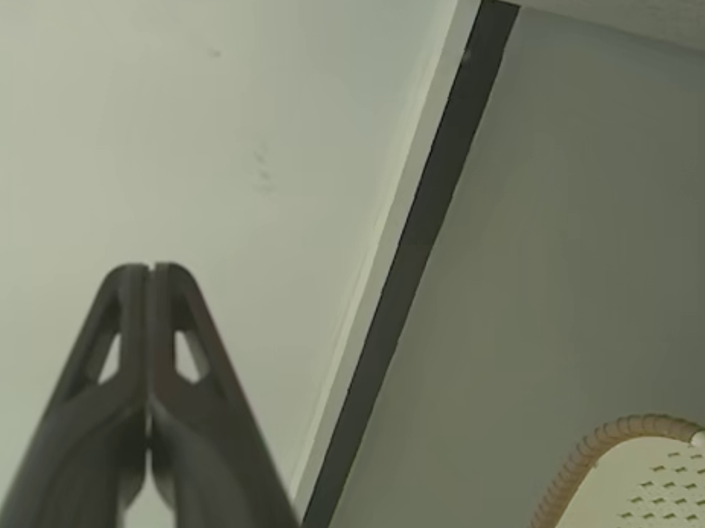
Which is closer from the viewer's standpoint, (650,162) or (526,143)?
(650,162)

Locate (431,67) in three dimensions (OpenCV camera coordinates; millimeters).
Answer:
(69, -180, 706)

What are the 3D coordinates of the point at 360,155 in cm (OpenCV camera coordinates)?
(0.5, -10.4, 72.6)

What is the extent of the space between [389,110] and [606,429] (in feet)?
1.242

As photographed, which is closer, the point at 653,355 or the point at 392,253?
the point at 653,355

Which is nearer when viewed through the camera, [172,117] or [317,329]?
[172,117]

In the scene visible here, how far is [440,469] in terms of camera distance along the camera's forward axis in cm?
78.6

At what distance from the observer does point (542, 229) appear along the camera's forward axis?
69.1cm

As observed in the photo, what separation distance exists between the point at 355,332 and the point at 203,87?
0.325 m

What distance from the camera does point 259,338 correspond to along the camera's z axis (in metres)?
0.787

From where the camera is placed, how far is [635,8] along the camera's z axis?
0.289m

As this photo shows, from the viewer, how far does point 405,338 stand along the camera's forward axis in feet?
2.782

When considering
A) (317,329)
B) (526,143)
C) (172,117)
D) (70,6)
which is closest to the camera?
(70,6)

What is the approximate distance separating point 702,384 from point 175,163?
0.440 meters

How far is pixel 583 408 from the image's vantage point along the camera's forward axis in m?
0.640

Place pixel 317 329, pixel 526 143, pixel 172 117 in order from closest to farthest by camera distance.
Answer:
pixel 172 117, pixel 526 143, pixel 317 329

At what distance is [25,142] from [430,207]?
40.5cm

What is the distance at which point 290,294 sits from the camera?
2.536 feet

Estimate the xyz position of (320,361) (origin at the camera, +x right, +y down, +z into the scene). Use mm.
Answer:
(-37, 109, 834)

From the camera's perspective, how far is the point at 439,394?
794 mm

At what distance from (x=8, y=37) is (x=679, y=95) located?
0.505 meters

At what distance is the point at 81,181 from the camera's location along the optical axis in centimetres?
62.5

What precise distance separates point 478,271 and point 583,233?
0.412 feet
